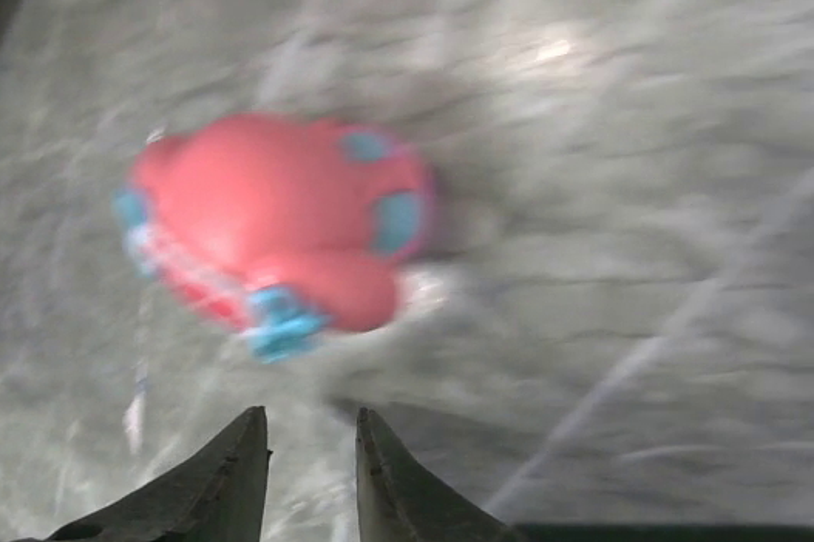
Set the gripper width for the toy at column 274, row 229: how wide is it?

Approximately 5.2 centimeters.

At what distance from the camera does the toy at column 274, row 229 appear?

The depth is 9.8 centimeters.

